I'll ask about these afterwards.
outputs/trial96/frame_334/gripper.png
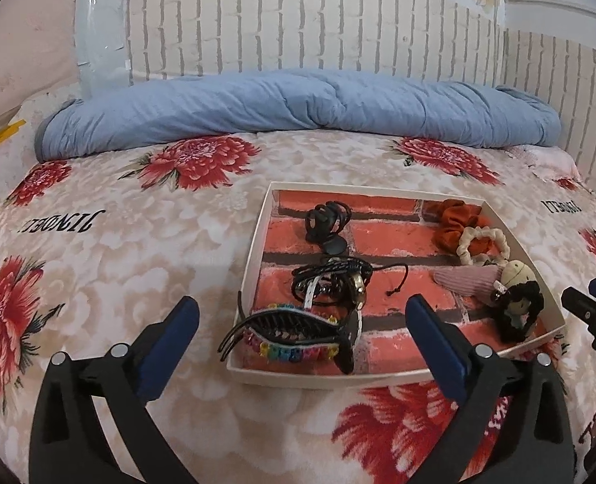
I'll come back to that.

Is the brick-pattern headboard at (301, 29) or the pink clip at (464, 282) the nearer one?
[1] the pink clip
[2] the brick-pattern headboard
1
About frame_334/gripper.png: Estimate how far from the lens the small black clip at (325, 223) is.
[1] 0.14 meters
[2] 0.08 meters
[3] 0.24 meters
3
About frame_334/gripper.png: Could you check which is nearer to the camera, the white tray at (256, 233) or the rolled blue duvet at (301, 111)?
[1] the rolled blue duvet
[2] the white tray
2
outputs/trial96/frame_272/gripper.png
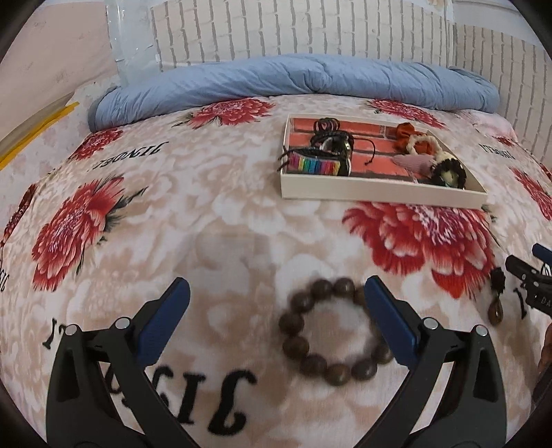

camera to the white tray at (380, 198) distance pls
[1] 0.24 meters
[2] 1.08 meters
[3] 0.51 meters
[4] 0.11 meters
1
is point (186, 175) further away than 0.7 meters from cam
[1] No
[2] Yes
1
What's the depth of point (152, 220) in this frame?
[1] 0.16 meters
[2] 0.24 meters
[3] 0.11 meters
2
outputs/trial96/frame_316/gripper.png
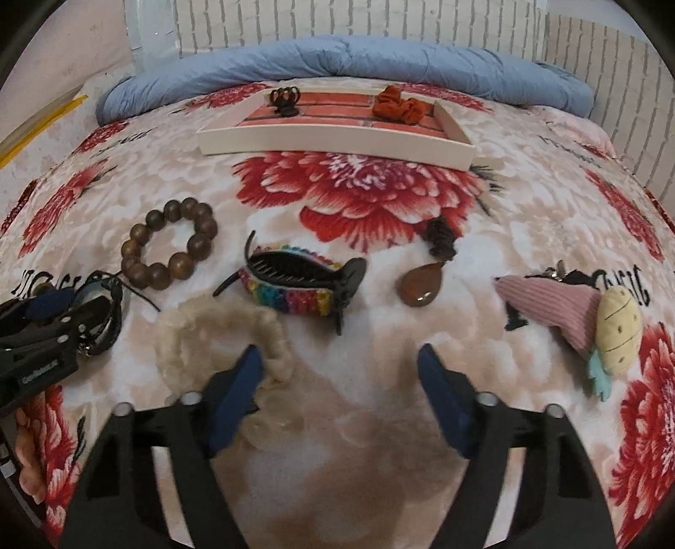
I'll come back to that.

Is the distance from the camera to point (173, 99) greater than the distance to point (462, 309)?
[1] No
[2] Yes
2
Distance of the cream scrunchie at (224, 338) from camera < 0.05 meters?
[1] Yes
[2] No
2
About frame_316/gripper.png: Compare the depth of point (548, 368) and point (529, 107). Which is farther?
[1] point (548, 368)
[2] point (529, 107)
2
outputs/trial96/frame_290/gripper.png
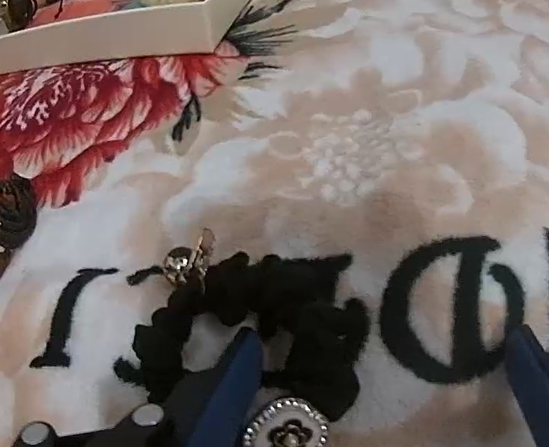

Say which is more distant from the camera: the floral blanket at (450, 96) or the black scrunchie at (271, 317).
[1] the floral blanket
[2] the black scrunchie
1
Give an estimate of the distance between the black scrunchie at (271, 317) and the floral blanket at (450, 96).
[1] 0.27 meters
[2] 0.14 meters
2
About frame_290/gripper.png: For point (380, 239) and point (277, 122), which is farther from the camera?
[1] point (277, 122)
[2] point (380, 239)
1
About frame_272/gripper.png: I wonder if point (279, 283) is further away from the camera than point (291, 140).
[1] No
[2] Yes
1
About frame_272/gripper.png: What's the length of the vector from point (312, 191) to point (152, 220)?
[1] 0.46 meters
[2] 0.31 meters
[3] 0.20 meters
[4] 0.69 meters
3
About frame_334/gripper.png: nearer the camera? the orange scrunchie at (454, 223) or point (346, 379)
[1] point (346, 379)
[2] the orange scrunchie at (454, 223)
1
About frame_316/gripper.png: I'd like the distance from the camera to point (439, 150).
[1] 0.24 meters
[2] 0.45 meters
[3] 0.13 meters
1
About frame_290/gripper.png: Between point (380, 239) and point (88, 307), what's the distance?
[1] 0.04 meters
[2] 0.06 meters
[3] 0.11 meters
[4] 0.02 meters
3
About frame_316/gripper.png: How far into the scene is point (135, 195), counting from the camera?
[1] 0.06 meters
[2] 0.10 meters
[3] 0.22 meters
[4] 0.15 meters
3
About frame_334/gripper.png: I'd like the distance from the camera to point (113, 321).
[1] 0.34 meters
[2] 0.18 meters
2
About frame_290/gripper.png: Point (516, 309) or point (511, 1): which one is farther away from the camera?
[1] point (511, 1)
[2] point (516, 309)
1
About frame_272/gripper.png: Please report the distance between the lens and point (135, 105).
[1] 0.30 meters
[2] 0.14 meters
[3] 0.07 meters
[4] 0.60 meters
4
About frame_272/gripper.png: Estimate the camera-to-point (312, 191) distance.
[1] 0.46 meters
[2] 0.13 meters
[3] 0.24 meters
3
